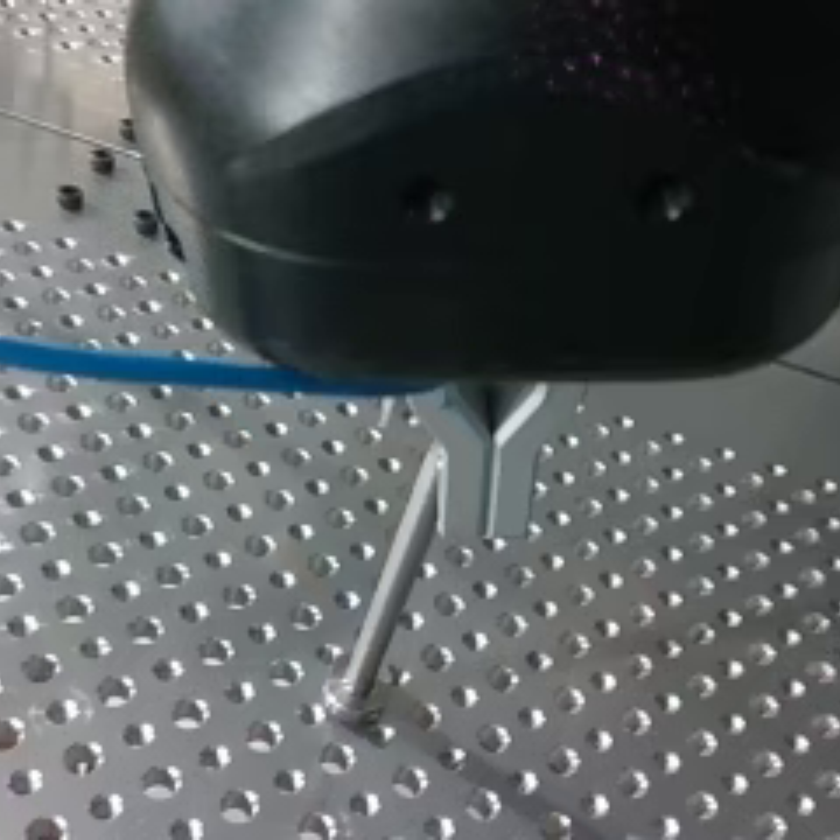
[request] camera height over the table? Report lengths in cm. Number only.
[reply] 25.3
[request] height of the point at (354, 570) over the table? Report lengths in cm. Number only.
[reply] 0.0
